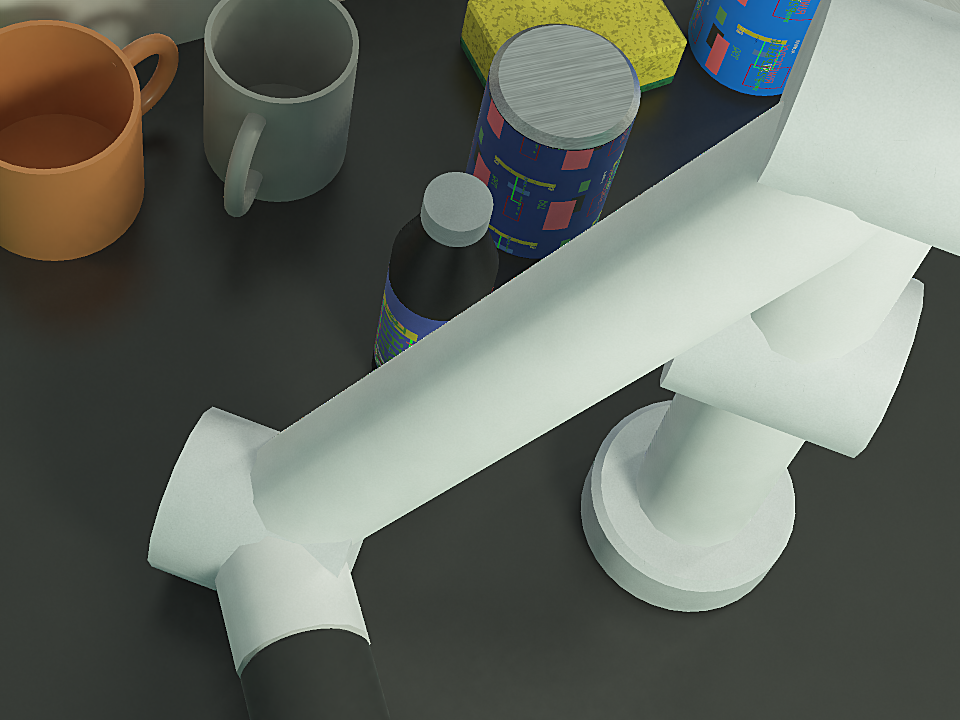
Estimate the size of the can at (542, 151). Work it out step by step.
Physical size ≈ 12.5 cm
Edge pixels: (508, 253), (584, 28)
Size in pixels = √((584 - 508)² + (253 - 28)²) = 237 px
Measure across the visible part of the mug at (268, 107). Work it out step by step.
Physical size ≈ 7.3 cm
Edge pixels: (204, 107), (350, 109)
Size in pixels = √((350 - 204)² + (109 - 107)²) = 146 px
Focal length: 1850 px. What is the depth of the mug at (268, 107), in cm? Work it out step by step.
Depth = focal length × physical size / size in pixels = 1850 × 7.3 / 146 = 92.5 cm
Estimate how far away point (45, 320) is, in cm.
91.4
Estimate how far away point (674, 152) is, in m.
1.01
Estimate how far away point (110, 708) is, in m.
0.83
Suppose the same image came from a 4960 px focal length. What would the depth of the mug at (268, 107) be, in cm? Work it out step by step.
Depth = focal length × physical size / size in pixels = 4960 × 7.3 / 146 = 248.0 cm
